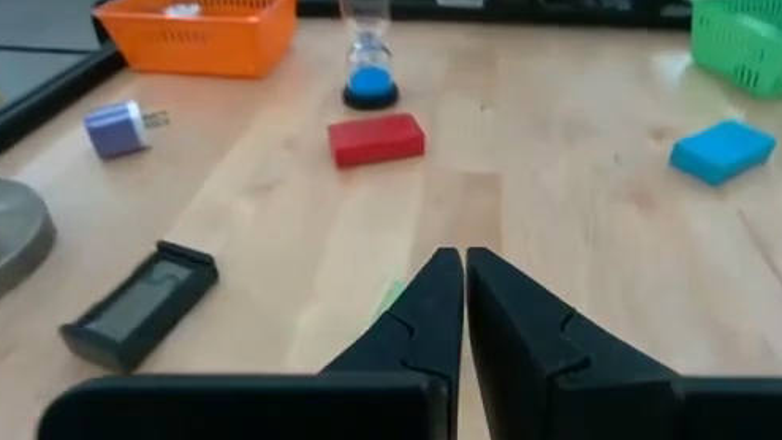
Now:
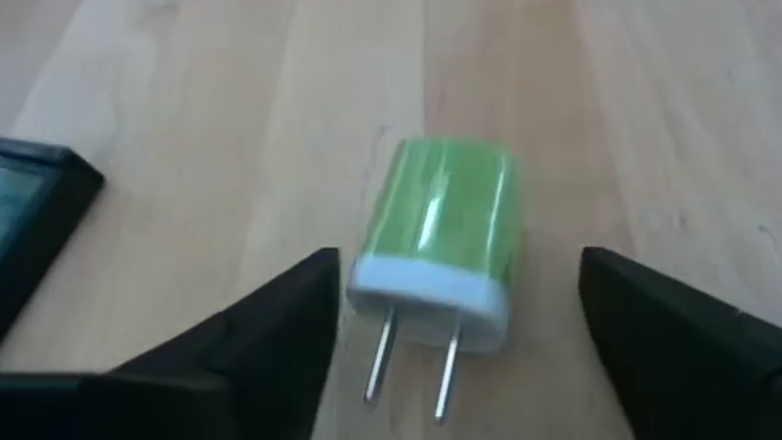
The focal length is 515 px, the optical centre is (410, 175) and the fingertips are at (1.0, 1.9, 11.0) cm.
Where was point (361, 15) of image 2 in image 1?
[380, 216]
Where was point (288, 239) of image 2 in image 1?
[324, 326]
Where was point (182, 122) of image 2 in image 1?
[268, 255]
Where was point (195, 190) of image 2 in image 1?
[271, 293]
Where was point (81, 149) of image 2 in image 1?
[215, 257]
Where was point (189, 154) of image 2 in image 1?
[270, 273]
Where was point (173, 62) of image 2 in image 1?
[265, 220]
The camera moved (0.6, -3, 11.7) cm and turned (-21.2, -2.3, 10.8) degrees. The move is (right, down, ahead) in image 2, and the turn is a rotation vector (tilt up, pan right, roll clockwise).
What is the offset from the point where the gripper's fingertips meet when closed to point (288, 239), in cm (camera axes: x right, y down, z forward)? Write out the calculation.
Match in image 1: (324, 326)
Lens distortion: small
Corrected for the turn = (324, 326) rotated by (21.2, 2.3, -10.8) degrees = (359, 143)
Shift in y = 143 - 239 = -96 px
Pixels from centre = 143 - 175 = -32 px
Depth = (focal length * move down - pixels from centre * move ahead) / shift = (515 * (-3) - (-32) * 11.7) / (-96) = (-1545 - (-374.4)) / (-96) = -1170.6 / (-96) = 12.2 cm
Right of the camera = (x - centre x) * depth / focal length = (288 - 410) * 12.2 / 515 = -2.9 cm
Down from the camera = (y - centre y) * depth / focal length = (239 - 175) * 12.2 / 515 = 1.5 cm
Offset = (right, down, depth) - fingertips = (-2.9, 1.5, 12.2) - (1.0, 1.9, 11.0) = (-3.9, -0.4, 1.2) cm
Between the fingers? maybe
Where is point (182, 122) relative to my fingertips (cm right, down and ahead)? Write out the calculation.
Match in image 1: (268, 255)
Lens distortion: small
Corrected for the turn = (268, 255) rotated by (21.2, 2.3, -10.8) degrees = (289, 87)
Shift in x = 289 - 182 = 107 px
Pixels from centre = 289 - 410 = -121 px
Depth = (focal length * move right - pixels from centre * move ahead) / shift = (515 * 0.6 - (-121) * 11.7) / 107 = (309 - (-1415.7)) / 107 = 1724.7 / 107 = 16.1 cm
Right of the camera = (x - centre x) * depth / focal length = (182 - 410) * 16.1 / 515 = -7.1 cm
Down from the camera = (y - centre y) * depth / focal length = (122 - 175) * 16.1 / 515 = -1.7 cm
Offset = (right, down, depth) - fingertips = (-7.1, -1.7, 16.1) - (1.0, 1.9, 11.0) = (-8.1, -3.6, 5.1) cm
Between the fingers? no
